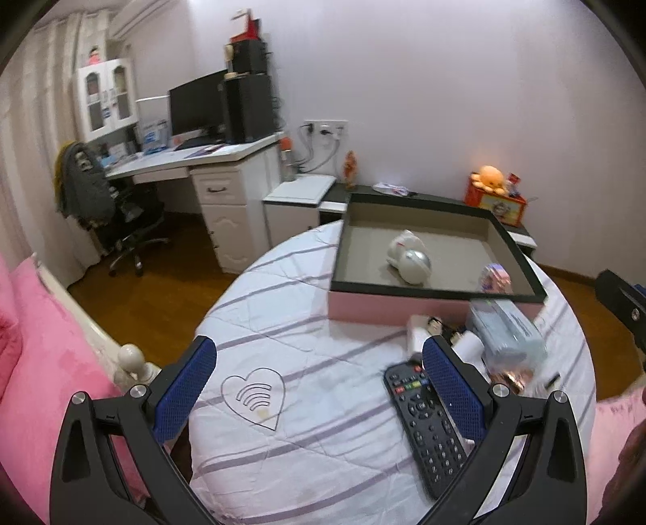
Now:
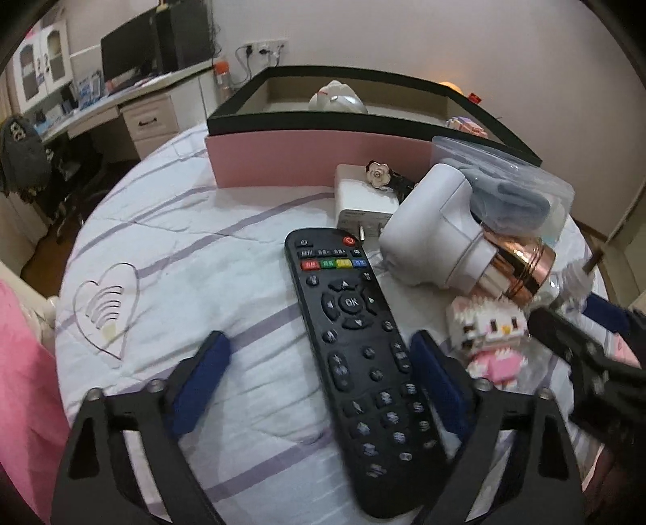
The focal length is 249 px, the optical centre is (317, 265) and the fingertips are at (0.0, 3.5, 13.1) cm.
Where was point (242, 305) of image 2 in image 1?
[355, 403]
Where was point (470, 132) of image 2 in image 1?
[498, 280]
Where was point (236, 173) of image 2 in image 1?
[344, 314]
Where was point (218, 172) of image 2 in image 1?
[331, 312]
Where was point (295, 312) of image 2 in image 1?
[386, 407]
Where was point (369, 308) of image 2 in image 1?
[430, 406]
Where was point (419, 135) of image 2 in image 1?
[462, 298]
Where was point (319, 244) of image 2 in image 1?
[402, 375]
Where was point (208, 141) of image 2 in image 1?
[331, 295]
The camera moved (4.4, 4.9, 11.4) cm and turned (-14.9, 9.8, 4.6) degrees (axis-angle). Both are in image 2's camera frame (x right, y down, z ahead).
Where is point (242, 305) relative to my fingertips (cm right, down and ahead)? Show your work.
In image 1: (355, 403)
Lens distortion: too large to triangulate
Estimated depth ≈ 12.1 cm
Right of the camera ≈ -3.8 cm
Down from the camera ≈ 2.0 cm
Offset = (right, down, depth) - fingertips = (-3.8, 2.0, 12.1) - (0.0, 3.5, 13.1) = (-3.8, -1.5, -1.0) cm
Is that point where the fingertips would close? maybe
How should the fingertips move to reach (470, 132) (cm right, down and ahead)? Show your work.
In image 1: (498, 280)
Lens distortion: too large to triangulate
Estimated depth ≈ 16.4 cm
Right of the camera ≈ 13.5 cm
Down from the camera ≈ -11.7 cm
Offset = (right, down, depth) - fingertips = (13.5, -11.7, 16.4) - (0.0, 3.5, 13.1) = (13.5, -15.2, 3.3) cm
Is that point where the fingertips would close? no
